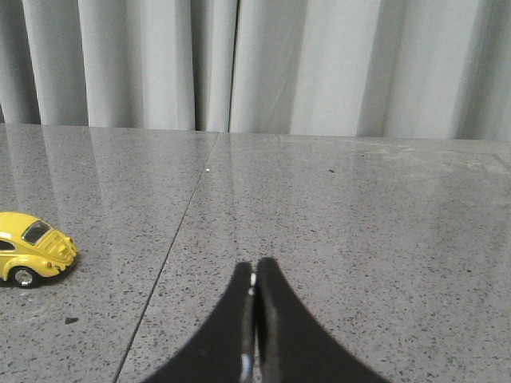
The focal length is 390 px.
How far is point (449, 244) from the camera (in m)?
0.35
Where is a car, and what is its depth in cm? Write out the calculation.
Position in the image: (36, 251)
Edges: (39, 219), (39, 283)
Apparent size = 283 - 219 = 64 px
Real size ≈ 4.6 cm
Depth = focal length × real size / apparent size = 390 × 4.6 / 64 = 28.0 cm
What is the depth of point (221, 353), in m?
0.07
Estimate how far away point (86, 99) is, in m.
0.73
